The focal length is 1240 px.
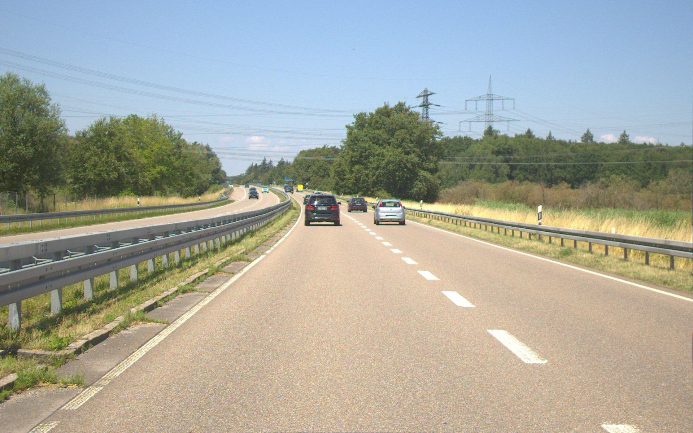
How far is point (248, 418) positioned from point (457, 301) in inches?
388

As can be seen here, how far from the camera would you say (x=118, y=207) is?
75.6 metres

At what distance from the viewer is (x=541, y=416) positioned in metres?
8.59

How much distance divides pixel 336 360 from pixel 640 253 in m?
20.7

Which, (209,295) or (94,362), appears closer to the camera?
(94,362)

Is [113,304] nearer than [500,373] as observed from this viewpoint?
No

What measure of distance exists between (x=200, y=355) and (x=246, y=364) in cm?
77

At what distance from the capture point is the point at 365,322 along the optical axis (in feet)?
48.2

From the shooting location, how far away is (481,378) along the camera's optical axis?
34.0 feet

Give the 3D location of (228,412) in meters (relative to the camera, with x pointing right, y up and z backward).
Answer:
(-0.80, -1.38, -8.57)

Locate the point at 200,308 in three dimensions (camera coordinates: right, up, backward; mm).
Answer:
(-1910, -1272, -16482)

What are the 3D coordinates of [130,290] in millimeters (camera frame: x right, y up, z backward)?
(-3100, -1131, -17923)

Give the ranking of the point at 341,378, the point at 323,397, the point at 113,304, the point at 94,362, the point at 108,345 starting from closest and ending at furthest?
the point at 323,397, the point at 341,378, the point at 94,362, the point at 108,345, the point at 113,304

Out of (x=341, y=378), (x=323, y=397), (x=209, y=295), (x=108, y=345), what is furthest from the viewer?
(x=209, y=295)

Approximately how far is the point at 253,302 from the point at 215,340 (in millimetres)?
4555

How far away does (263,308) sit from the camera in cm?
1655

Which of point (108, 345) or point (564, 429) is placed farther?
point (108, 345)

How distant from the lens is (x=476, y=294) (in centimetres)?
1922

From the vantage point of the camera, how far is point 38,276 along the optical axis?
497 inches

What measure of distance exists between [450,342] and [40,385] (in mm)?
4729

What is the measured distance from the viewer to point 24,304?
13294mm

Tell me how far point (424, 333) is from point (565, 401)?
462 cm

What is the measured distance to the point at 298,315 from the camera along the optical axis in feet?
51.1
